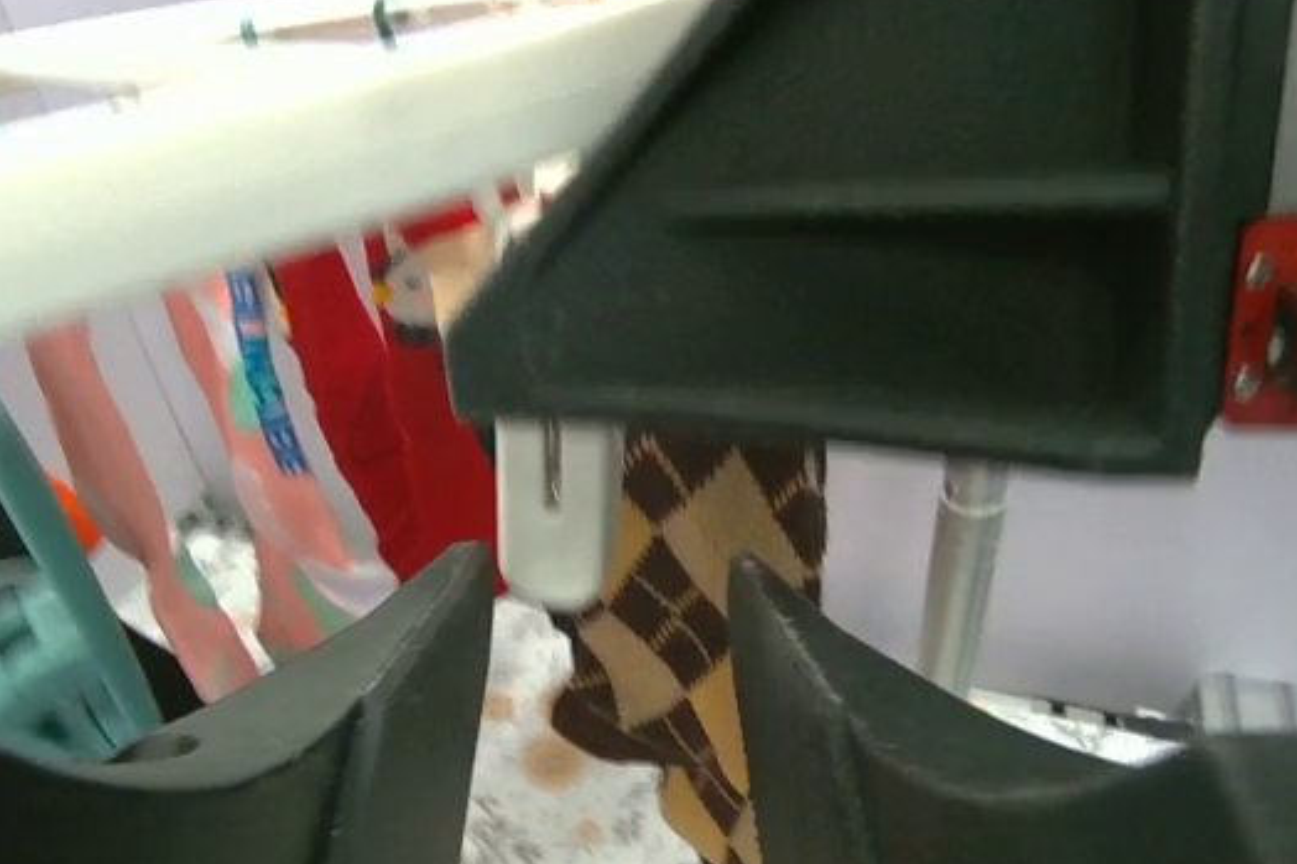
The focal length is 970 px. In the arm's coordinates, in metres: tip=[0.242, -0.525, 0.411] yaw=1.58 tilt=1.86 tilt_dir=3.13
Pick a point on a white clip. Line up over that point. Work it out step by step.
White clip: pixel (558, 466)
Where the gripper would land: (602, 567)
Gap right in the image ≈ -0.004 m
Gap up in the image ≈ -0.004 m
Image right, in the arm's axes = (cos(yaw), sin(yaw)) = (cos(1.58), sin(1.58)) = (-0.009, 1.000)
Image up, in the arm's axes = (-sin(yaw), cos(yaw)) = (-1.000, -0.009)
Move = gap right * image right + gap up * image up = -0.004 * (-0.009, 1.000) + (-0.004) * (-1.000, -0.009) = (0.004, -0.004) m
Goal = tip + move = (0.242, -0.525) + (0.004, -0.004) = (0.246, -0.529) m
Distance to move = sqrt(0.004^2 + (-0.004)^2) = 0.006 m
Lined up already (within 0.02 m)? 0.006 < 0.02, so yes
